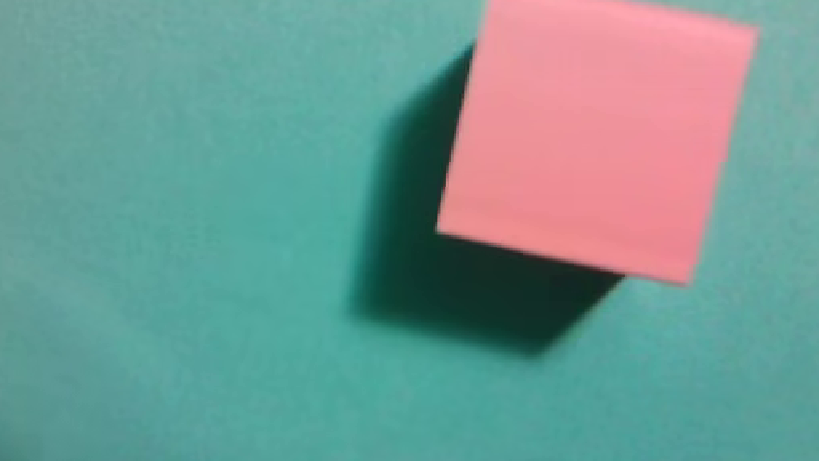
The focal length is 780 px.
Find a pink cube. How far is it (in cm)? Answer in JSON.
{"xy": [597, 117], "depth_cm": 8.8}
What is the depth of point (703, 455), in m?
0.124
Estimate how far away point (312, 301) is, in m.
0.122
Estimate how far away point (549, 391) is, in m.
0.123
